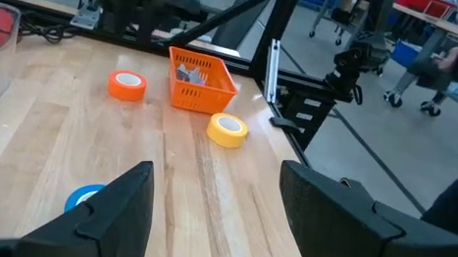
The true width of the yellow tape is 2 in.
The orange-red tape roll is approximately 2 in in width.
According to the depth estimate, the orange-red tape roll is 20 in from the camera.
